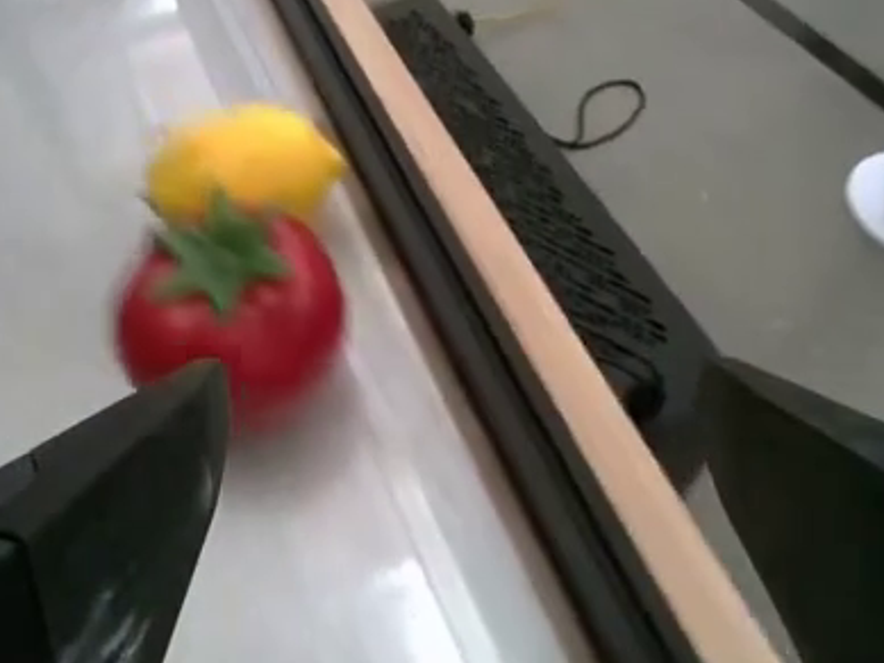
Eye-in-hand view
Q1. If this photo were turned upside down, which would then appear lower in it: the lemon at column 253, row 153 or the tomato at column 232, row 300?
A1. the lemon

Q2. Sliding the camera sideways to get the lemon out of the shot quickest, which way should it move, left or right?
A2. right

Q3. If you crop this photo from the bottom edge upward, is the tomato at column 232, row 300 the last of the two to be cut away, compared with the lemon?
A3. no

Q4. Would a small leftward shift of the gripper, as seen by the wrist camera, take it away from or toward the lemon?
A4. toward

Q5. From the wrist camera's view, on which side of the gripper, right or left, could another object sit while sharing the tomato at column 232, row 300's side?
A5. left

